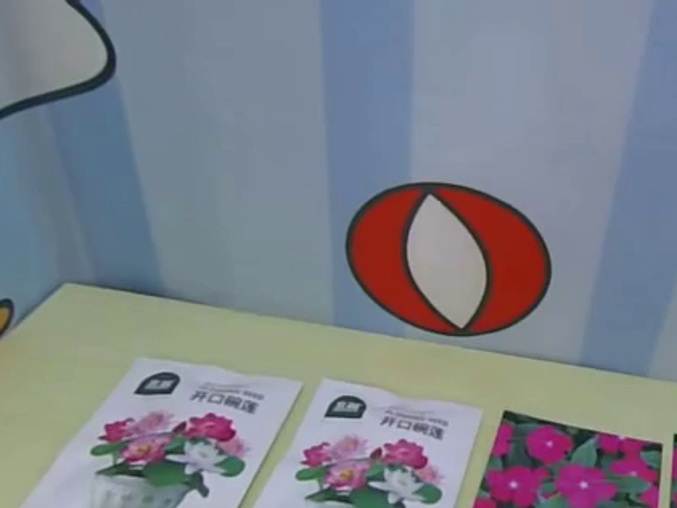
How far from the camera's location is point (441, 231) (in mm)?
568

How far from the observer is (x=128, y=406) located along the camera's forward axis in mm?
581

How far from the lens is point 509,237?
1.819 ft

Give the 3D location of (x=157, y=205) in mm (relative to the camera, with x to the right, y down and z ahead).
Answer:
(-118, -36, 636)

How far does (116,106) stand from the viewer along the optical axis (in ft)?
1.971

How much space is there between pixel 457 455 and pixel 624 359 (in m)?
0.150

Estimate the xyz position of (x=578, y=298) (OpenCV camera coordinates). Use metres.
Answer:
(0.163, 0.034, 0.568)

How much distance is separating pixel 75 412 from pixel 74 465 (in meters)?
0.049

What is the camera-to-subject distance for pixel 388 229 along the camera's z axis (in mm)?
581

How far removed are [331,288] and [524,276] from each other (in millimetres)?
141

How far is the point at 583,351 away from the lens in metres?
0.593

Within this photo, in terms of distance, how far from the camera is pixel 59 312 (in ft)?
2.181

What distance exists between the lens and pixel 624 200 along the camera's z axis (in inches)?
19.96

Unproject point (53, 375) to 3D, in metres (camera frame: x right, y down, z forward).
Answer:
(-0.175, 0.087, 0.616)

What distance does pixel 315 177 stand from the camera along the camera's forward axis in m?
0.573
